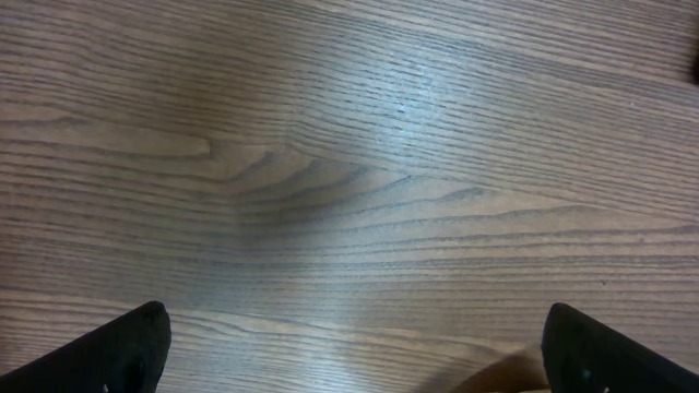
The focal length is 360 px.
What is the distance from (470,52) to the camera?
0.228 metres

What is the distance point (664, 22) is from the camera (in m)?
0.235

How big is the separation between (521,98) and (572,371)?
0.202 m

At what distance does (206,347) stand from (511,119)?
0.900 ft

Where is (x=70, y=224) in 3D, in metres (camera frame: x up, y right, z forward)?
(-0.018, -0.184, 0.230)

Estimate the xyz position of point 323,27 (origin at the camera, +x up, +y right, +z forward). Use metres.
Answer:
(0.104, -0.017, 0.215)

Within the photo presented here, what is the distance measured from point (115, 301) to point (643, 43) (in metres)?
0.405

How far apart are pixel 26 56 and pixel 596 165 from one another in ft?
1.232

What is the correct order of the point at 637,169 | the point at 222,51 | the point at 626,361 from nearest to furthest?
the point at 626,361 → the point at 222,51 → the point at 637,169

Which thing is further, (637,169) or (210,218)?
(637,169)

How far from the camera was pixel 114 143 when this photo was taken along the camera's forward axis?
220 millimetres

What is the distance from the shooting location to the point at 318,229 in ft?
0.814

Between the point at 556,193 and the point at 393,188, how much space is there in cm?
12.2

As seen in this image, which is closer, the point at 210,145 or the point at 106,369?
the point at 106,369

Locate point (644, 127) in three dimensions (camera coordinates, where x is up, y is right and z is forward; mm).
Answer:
(51, 211, 252)

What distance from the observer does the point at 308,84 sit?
22.3 cm

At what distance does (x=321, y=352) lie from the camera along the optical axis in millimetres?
274

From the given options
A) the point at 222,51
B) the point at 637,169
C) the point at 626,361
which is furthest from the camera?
the point at 637,169

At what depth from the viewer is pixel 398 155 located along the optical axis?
0.240 metres

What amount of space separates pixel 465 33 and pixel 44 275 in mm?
322

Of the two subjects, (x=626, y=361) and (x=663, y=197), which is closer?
(x=626, y=361)

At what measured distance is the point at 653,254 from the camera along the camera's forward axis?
0.922 ft

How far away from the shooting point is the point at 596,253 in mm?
276
